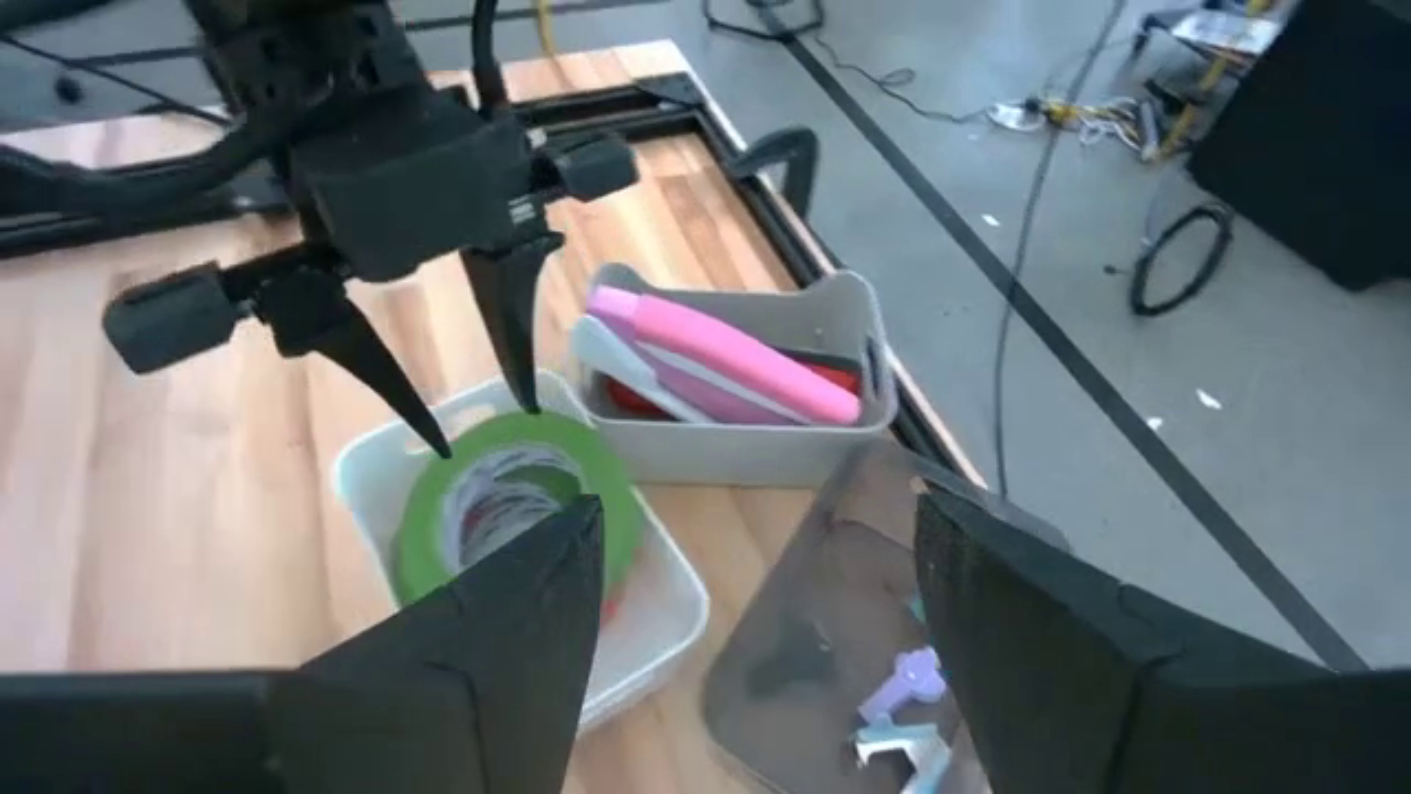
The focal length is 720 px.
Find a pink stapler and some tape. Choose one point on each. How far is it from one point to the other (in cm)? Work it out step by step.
Pink stapler: pixel (722, 371), depth ≈ 42.7 cm
Tape: pixel (525, 462), depth ≈ 40.6 cm
Difference in the image plane ≈ 12.4 cm
Depth difference = 42.7 - 40.6 = 2.1 cm
Distance = √(difference in the image plane² + depth difference²) = √(12.4² + 2.1²) = 12.6 cm
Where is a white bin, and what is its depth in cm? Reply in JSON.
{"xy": [653, 629], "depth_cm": 41.8}
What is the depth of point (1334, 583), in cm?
139.9
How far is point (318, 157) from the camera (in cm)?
21.4
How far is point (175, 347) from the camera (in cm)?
21.5
